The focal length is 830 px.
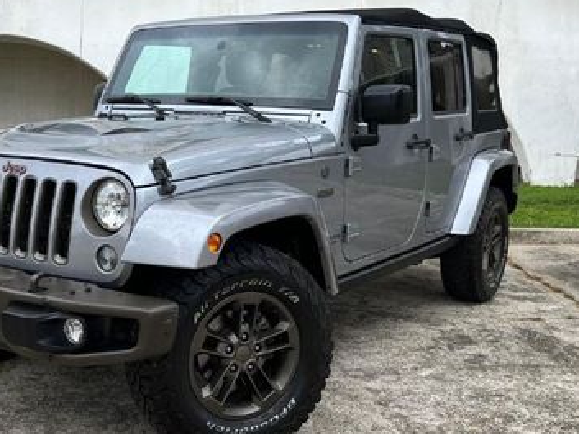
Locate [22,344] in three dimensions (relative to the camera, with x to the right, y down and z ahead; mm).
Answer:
(-942, 453, 2855)

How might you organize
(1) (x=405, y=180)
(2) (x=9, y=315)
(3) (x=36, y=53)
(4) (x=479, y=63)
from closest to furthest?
1. (2) (x=9, y=315)
2. (1) (x=405, y=180)
3. (4) (x=479, y=63)
4. (3) (x=36, y=53)

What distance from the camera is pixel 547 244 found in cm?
892

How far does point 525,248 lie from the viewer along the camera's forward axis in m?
8.69

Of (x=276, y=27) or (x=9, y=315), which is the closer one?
(x=9, y=315)

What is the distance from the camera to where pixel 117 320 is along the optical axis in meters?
2.90

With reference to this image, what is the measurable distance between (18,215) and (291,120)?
4.78ft

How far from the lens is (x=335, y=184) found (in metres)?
4.02

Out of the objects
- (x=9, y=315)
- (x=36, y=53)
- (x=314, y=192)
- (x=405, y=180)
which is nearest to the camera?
(x=9, y=315)

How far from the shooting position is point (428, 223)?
5122 millimetres

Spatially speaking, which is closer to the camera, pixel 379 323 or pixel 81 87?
pixel 379 323

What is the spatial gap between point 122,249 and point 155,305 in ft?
0.84

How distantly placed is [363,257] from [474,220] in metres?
1.28

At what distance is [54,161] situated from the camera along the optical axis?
3.14 metres

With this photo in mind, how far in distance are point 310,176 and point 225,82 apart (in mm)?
825

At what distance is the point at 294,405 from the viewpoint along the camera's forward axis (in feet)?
11.0

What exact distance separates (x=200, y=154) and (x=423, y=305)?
3.07 meters

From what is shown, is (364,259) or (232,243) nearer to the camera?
(232,243)

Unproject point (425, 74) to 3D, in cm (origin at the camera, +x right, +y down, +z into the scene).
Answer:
(81, -85, 500)

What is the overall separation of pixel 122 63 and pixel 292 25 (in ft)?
3.62

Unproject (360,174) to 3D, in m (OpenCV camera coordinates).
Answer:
(0.35, -0.22, 4.23)

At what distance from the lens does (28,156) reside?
319 centimetres

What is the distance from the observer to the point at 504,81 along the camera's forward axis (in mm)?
12889
